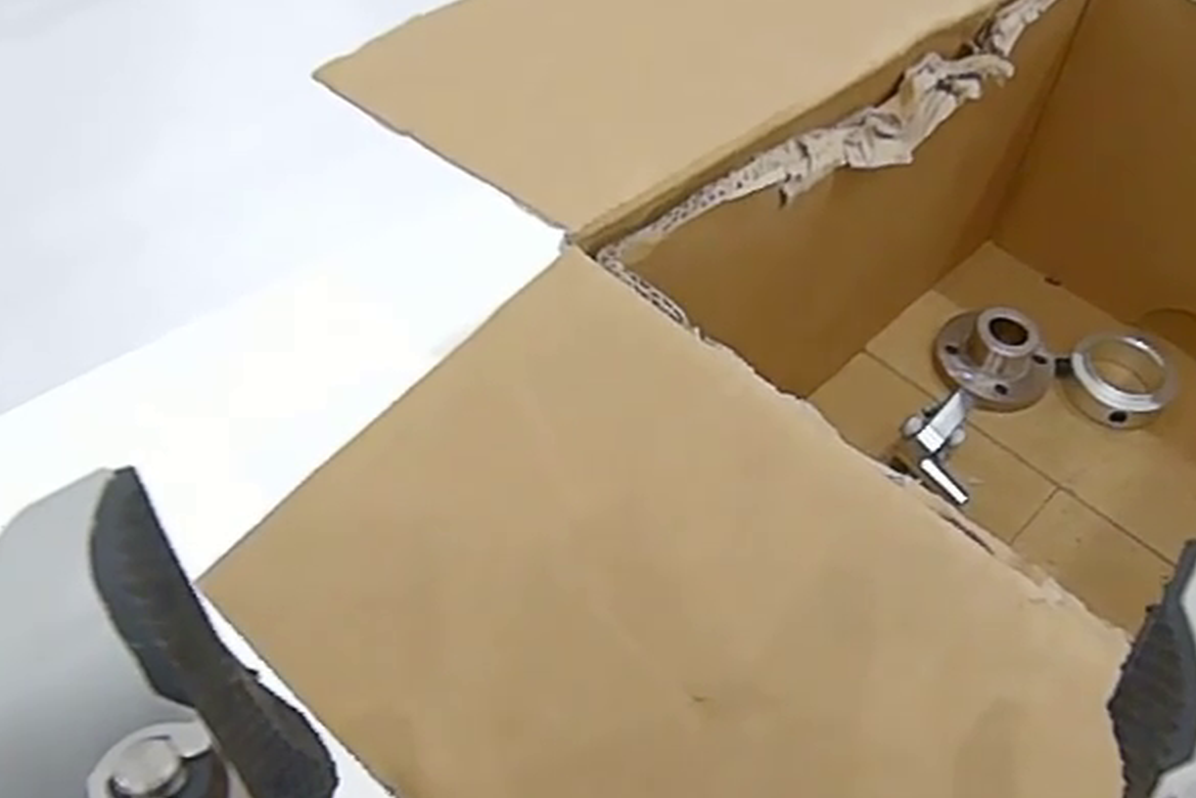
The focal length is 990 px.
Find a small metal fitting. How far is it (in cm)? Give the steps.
Position in the image: (996, 359)
Endpoints: (970, 311), (1018, 408)
Apparent size = √((1018 - 970)² + (408 - 311)²) = 108 px
Actual size ≈ 5.1 cm
Distance = focal length × actual size / apparent size = 990 × 5.1 / 108 = 46.8 cm
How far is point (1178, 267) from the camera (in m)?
0.450
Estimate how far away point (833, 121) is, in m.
0.310
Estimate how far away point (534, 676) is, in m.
0.198
